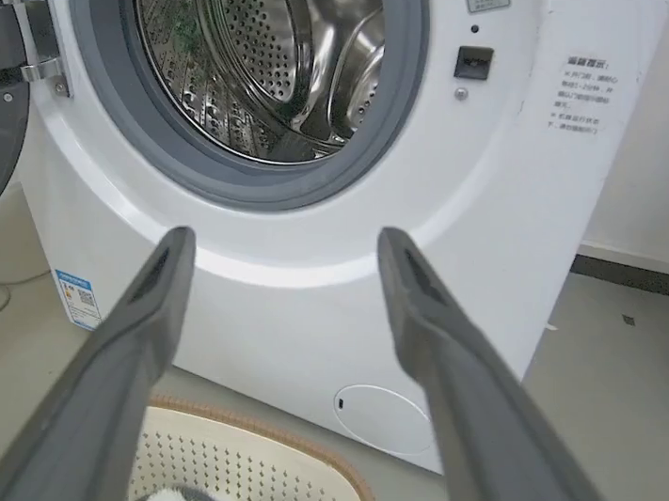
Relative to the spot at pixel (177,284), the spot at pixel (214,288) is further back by 428 mm.
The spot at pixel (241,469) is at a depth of 484 mm.
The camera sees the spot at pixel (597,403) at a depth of 699 mm.
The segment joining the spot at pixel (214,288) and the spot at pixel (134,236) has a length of 113 mm.
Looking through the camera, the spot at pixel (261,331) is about 533 mm away.
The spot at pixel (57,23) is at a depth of 416 mm.
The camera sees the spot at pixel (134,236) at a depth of 519 mm.
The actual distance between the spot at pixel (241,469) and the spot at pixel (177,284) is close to 453 mm.
